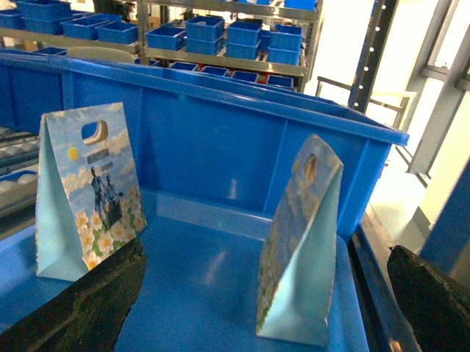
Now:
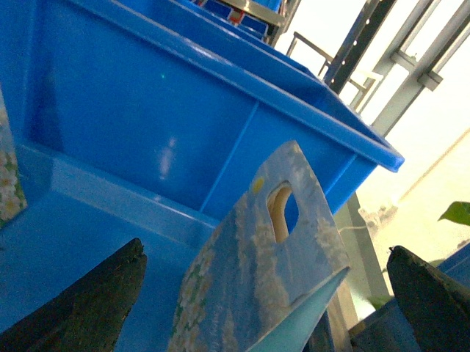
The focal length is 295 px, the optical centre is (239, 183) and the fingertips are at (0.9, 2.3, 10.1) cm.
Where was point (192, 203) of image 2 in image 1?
[257, 207]
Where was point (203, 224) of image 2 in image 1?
[266, 220]
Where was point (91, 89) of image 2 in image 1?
[175, 143]
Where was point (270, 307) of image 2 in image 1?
[311, 210]
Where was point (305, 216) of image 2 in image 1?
[321, 162]
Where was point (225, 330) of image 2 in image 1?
[291, 243]
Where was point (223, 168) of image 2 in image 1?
[273, 173]
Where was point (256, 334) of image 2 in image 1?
[306, 227]
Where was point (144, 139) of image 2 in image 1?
[215, 169]
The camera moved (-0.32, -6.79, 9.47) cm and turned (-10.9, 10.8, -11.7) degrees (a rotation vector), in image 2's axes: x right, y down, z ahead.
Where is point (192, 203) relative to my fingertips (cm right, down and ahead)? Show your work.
Match in image 1: (257, 207)
Lens distortion: small
With the camera's turn undone = (257, 207) rotated by (10.9, -10.8, 11.7) degrees = (202, 148)
Disparity in y = 148 - 203 = -55 px
Pixels from centre = 148 - 183 = -35 px
Depth = (focal length * move down - pixels from centre * move ahead) / disparity = (295 * (-6.79) - (-35) * 9.47) / (-55) = (-2003.05 - (-331.45)) / (-55) = -1671.6 / (-55) = 30.4 cm
Right of the camera = (x - centre x) * depth / focal length = (192 - 239) * 30.4 / 295 = -4.8 cm
Down from the camera = (y - centre y) * depth / focal length = (203 - 183) * 30.4 / 295 = 2.1 cm
From the fingertips = (right, down, depth) - fingertips = (-4.8, 2.1, 30.4) - (0.9, 2.3, 10.1) = (-5.7, -0.2, 20.3) cm
Between the fingers? no
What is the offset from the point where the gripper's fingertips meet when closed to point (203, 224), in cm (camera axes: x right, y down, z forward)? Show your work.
Match in image 1: (266, 220)
Lens distortion: small
With the camera's turn undone = (266, 220) rotated by (10.9, -10.8, 11.7) degrees = (208, 163)
Disparity in y = 163 - 224 = -61 px
Pixels from centre = 163 - 183 = -20 px
Depth = (focal length * move down - pixels from centre * move ahead) / disparity = (295 * (-6.79) - (-20) * 9.47) / (-61) = (-2003.05 - (-189.4)) / (-61) = -1813.65 / (-61) = 29.7 cm
Right of the camera = (x - centre x) * depth / focal length = (203 - 239) * 29.7 / 295 = -3.6 cm
Down from the camera = (y - centre y) * depth / focal length = (224 - 183) * 29.7 / 295 = 4.1 cm
From the fingertips = (right, down, depth) - fingertips = (-3.6, 4.1, 29.7) - (0.9, 2.3, 10.1) = (-4.5, 1.8, 19.6) cm
Between the fingers? no
